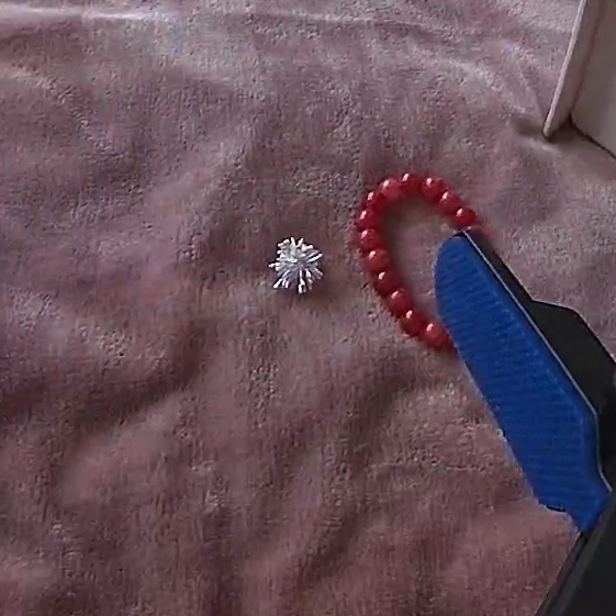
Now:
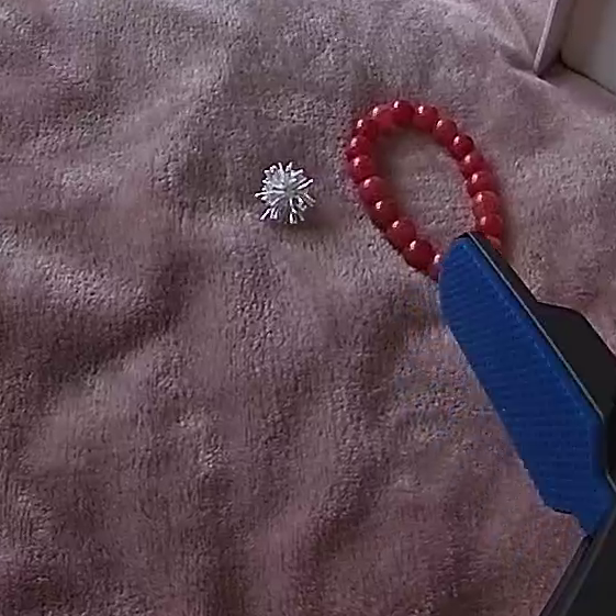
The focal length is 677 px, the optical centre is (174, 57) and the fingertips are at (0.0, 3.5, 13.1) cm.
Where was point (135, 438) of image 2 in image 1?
[153, 480]
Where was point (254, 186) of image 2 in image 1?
[269, 257]
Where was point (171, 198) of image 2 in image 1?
[194, 269]
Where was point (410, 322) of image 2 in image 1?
[399, 385]
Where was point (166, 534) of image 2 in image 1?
[175, 560]
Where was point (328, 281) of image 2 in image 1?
[329, 348]
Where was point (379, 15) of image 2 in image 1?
[396, 85]
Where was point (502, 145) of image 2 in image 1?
[502, 217]
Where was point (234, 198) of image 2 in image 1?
[250, 268]
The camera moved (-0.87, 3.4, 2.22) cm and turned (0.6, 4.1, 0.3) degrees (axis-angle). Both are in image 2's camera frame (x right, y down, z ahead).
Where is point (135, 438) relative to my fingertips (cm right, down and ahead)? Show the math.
Match in image 1: (153, 480)
Lens distortion: too large to triangulate
Estimated depth ≈ 15.8 cm
Right of the camera ≈ -1.0 cm
Down from the camera ≈ 10.1 cm
Offset = (right, down, depth) - fingertips = (-1.0, 10.1, 15.8) - (0.0, 3.5, 13.1) = (-1.0, 6.6, 2.7) cm
Would closing now pinch that exact spot? no
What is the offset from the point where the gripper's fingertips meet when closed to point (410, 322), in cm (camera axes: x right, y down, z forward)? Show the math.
Match in image 1: (399, 385)
Lens distortion: too large to triangulate
Estimated depth ≈ 18.7 cm
Right of the camera ≈ 7.2 cm
Down from the camera ≈ 8.1 cm
Offset = (right, down, depth) - fingertips = (7.2, 8.1, 18.7) - (0.0, 3.5, 13.1) = (7.2, 4.6, 5.6) cm
Would closing now pinch that exact spot? no
